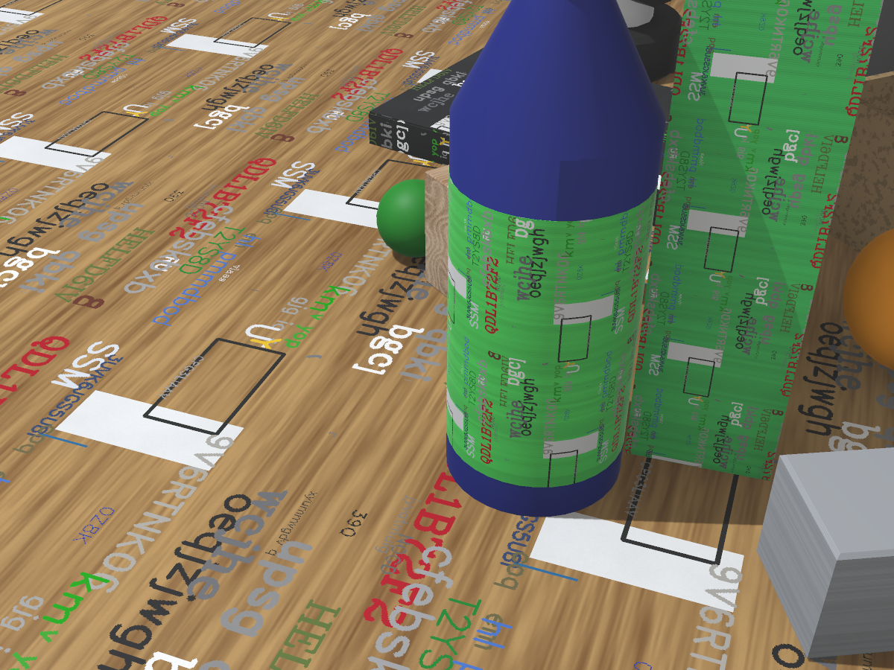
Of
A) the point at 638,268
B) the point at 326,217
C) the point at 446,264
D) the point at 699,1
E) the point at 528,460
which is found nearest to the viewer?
the point at 699,1

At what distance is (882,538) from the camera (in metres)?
0.331

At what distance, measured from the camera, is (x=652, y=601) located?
37.2 centimetres

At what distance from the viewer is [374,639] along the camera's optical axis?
0.358 meters

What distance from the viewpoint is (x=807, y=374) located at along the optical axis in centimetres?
48.1

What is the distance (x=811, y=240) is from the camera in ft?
1.189

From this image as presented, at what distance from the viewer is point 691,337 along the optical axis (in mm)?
397

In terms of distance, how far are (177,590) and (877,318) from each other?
30.1 cm

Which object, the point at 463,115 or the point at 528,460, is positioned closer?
the point at 463,115

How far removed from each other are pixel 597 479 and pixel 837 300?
0.651 ft

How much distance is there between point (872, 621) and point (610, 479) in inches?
4.21

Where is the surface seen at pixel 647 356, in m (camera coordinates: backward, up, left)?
(-0.407, -0.008, -0.075)

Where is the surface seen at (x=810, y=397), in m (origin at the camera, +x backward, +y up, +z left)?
(-0.467, -0.027, -0.157)

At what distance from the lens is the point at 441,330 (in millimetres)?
507

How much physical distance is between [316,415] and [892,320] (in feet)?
0.798

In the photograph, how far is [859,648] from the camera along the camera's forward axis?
0.351m

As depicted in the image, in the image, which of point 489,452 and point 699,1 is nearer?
point 699,1

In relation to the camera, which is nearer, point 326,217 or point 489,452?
point 489,452

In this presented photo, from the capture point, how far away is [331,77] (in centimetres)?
76.6

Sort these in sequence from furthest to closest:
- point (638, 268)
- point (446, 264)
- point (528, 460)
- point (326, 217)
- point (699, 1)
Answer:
1. point (326, 217)
2. point (446, 264)
3. point (528, 460)
4. point (638, 268)
5. point (699, 1)

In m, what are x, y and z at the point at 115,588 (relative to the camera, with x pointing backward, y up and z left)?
(-0.375, -0.088, 0.115)

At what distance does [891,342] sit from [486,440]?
7.34 inches

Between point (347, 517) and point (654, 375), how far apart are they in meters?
0.127
